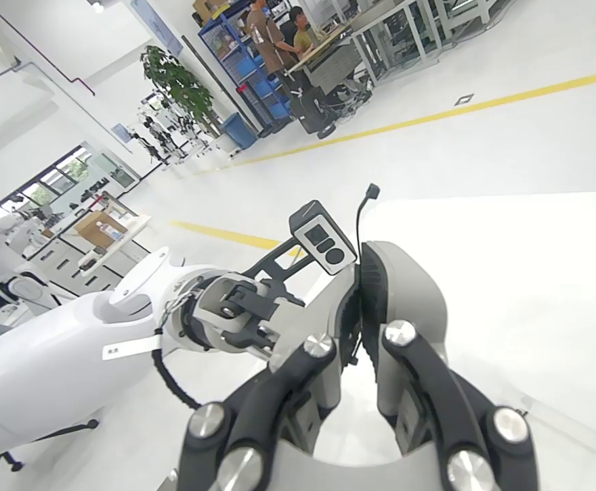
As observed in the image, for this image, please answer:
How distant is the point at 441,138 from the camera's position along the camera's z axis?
204.6cm

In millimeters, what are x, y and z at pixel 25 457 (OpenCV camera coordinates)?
(-1982, 1605, 2638)

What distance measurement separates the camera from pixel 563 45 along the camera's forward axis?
1.861 metres

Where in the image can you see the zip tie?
(370, 189)

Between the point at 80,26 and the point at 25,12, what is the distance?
2.208 ft

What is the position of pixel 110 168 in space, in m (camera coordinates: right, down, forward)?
(-3.372, -1.415, 6.576)

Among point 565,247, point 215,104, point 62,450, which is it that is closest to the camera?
point 565,247

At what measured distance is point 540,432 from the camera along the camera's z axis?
21.4 centimetres

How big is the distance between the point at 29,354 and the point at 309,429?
0.292 metres

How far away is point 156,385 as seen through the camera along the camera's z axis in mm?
2273

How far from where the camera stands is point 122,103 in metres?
6.487

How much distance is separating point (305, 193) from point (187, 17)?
3.551 m

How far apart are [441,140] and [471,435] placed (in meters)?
2.346

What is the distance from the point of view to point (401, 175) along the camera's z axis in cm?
203.3

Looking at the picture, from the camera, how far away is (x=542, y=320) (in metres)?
0.272

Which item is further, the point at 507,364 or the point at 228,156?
the point at 228,156

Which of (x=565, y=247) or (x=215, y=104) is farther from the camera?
(x=215, y=104)

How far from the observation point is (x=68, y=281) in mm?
3198
